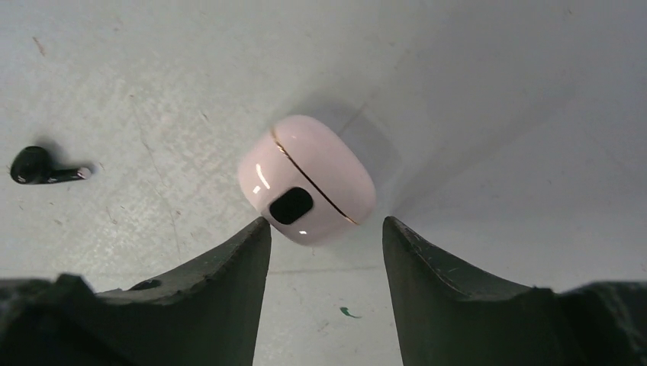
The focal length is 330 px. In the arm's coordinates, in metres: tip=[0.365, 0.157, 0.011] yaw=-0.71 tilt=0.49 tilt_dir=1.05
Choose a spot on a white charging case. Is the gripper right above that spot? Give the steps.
White charging case: pixel (304, 178)
Going straight down, the gripper lands at: (324, 222)
Offset right in the image: about -0.005 m
Offset up in the image: about 0.029 m
Image right, in the arm's axes = (cos(yaw), sin(yaw)) = (cos(-0.71), sin(-0.71)) = (0.758, -0.652)
Image up, in the arm's axes = (-sin(yaw), cos(yaw)) = (0.652, 0.758)
Move = offset right * image right + offset up * image up = -0.005 * (0.758, -0.652) + 0.029 * (0.652, 0.758) = (0.015, 0.025) m
Goal = tip + move = (0.365, 0.157) + (0.015, 0.025) = (0.380, 0.182) m
Length of the move = sqrt(0.015^2 + 0.025^2) = 0.029 m
Lined up (within 0.02 m)? 0.029 >= 0.02, so no
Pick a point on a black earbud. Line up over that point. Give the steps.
Black earbud: pixel (32, 167)
Going straight down, the gripper lands at: (324, 222)
Offset right in the image: about -0.135 m
Offset up in the image: about 0.025 m
Image right, in the arm's axes = (cos(yaw), sin(yaw)) = (cos(-0.71), sin(-0.71)) = (0.758, -0.652)
Image up, in the arm's axes = (-sin(yaw), cos(yaw)) = (0.652, 0.758)
Move = offset right * image right + offset up * image up = -0.135 * (0.758, -0.652) + 0.025 * (0.652, 0.758) = (-0.086, 0.107) m
Goal = tip + move = (0.365, 0.157) + (-0.086, 0.107) = (0.279, 0.264) m
Length of the move = sqrt((-0.086)^2 + 0.107^2) = 0.137 m
Lined up to begin with (within 0.02 m)? 0.137 >= 0.02, so no
